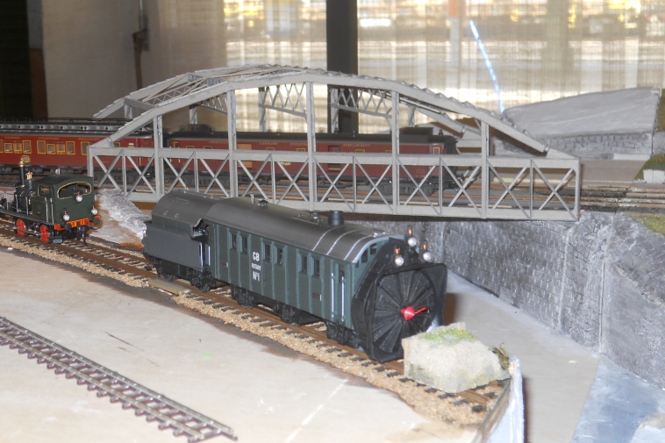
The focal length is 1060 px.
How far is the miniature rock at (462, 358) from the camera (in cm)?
39.3
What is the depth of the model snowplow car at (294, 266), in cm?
48.3
